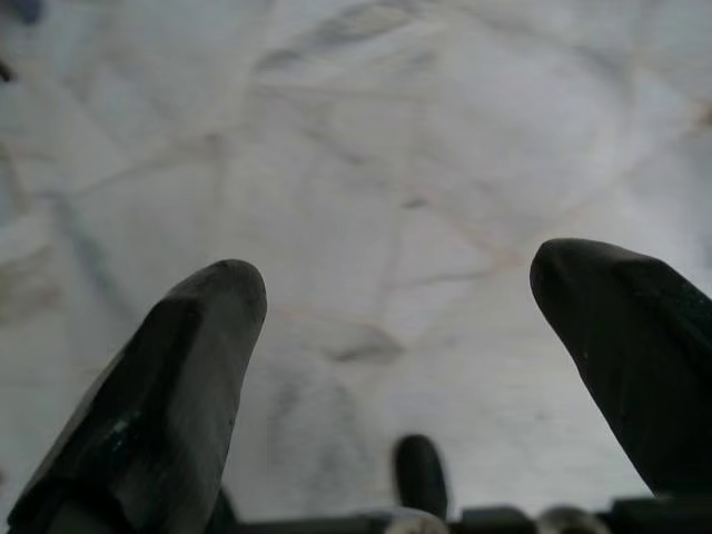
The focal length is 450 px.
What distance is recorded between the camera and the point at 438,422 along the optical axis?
623 millimetres

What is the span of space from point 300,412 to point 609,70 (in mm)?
773

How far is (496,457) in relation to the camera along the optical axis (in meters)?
0.60

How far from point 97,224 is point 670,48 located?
3.498 ft

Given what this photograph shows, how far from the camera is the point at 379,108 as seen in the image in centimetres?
78.9

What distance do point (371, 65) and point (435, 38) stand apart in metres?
0.12

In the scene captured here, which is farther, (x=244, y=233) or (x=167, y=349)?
(x=244, y=233)

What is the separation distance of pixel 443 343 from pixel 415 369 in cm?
5.5

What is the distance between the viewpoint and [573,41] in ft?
2.63

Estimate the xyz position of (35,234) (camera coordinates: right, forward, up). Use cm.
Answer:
(-60.1, 84.3, 5.0)

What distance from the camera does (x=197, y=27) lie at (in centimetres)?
86.5

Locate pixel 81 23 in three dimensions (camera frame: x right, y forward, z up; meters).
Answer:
(-0.558, 0.918, 0.480)

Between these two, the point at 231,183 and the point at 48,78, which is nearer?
the point at 231,183

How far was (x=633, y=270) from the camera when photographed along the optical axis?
73 mm

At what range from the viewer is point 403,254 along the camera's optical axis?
70.4 centimetres

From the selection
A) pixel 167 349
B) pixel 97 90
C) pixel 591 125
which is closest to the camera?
pixel 167 349

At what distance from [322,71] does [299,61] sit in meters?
0.05

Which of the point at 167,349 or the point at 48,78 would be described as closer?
the point at 167,349

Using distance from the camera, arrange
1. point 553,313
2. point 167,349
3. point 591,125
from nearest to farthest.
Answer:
point 167,349 → point 553,313 → point 591,125

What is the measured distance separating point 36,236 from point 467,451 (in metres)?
0.84

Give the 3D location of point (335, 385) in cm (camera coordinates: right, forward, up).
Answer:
(-3.1, 66.2, -18.2)

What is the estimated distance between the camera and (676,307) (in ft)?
0.21

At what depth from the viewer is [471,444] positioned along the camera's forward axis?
0.61 meters
